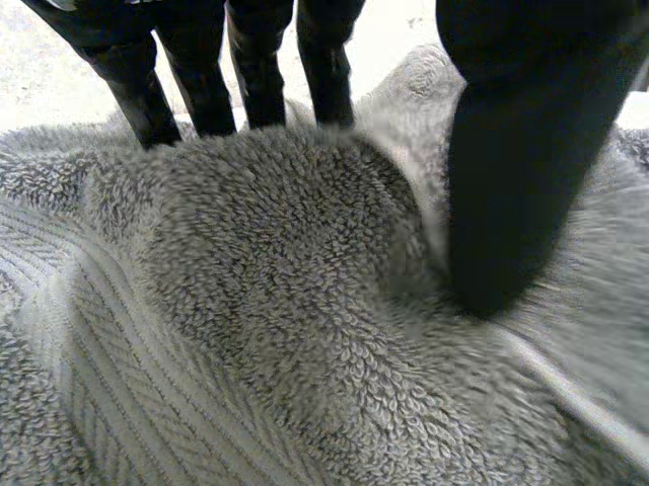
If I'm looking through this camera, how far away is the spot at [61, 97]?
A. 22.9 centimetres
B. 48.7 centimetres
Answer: B. 48.7 centimetres
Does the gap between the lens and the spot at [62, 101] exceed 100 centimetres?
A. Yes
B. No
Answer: B. No
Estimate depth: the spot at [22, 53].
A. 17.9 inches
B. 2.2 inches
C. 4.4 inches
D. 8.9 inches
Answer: A. 17.9 inches
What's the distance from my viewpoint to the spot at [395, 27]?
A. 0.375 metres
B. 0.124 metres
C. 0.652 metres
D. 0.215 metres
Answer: C. 0.652 metres
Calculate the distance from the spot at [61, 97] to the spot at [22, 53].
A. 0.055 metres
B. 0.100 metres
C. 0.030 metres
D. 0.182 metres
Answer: A. 0.055 metres
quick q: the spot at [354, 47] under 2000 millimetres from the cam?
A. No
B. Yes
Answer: B. Yes
